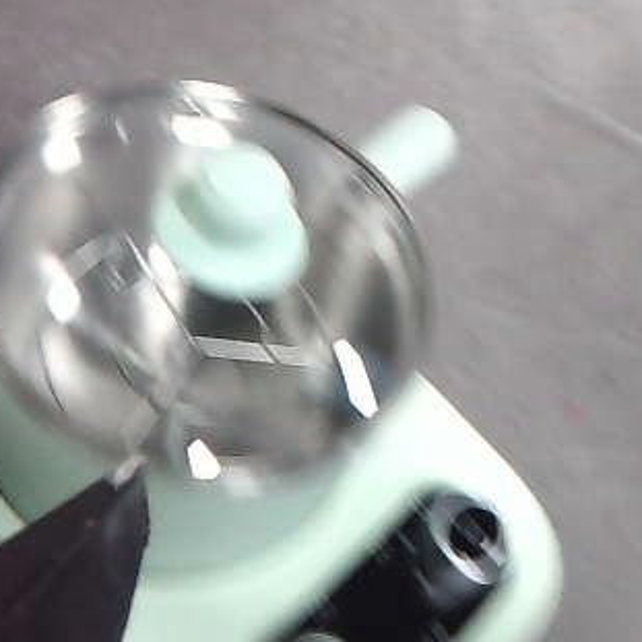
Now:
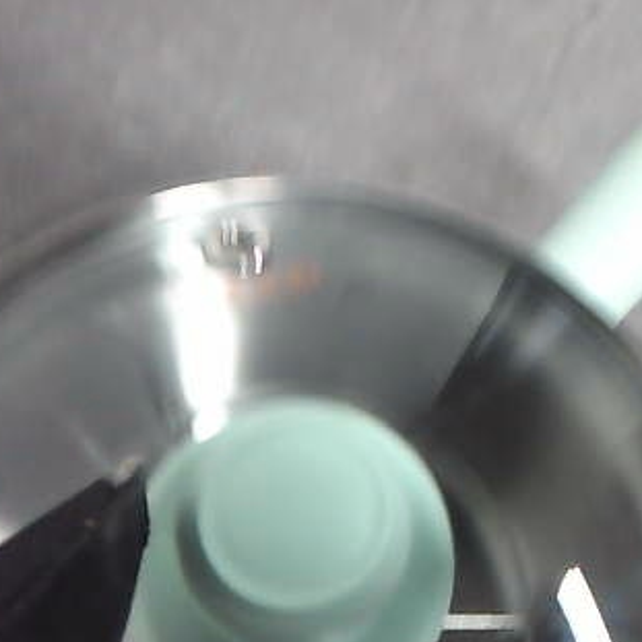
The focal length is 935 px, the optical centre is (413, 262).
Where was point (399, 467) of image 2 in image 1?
[291, 187]
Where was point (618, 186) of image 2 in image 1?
[393, 137]
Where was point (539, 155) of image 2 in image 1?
hidden
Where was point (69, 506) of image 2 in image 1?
on the gripper
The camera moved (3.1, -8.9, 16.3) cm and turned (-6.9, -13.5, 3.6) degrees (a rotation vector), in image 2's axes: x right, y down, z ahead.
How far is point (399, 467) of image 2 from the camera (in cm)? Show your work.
In image 1: (291, 187)
Lens distortion: small
Without the rotation = (291, 187) rotated by (6.9, 13.5, -3.6) degrees = (504, 73)
Shift in y = 73 - 467 = -394 px
Pixels from centre = 73 - 262 = -189 px
Depth = (focal length × move down - pixels from centre × move ahead) / shift = (935 × (-8.9) - (-189) × 16.3) / (-394) = (-8321.5 - (-3080.7)) / (-394) = -5240.8 / (-394) = 13.3 cm
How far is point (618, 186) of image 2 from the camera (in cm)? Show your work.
In image 1: (393, 137)
Lens distortion: small
Without the rotation = (393, 137) rotated by (6.9, 13.5, -3.6) degrees = (607, 10)
Shift in y = 10 - 186 = -176 px
Pixels from centre = 10 - 262 = -252 px
Depth = (focal length × move down - pixels from centre × move ahead) / shift = (935 × (-8.9) - (-252) × 16.3) / (-176) = (-8321.5 - (-4107.6)) / (-176) = -4213.9 / (-176) = 23.9 cm
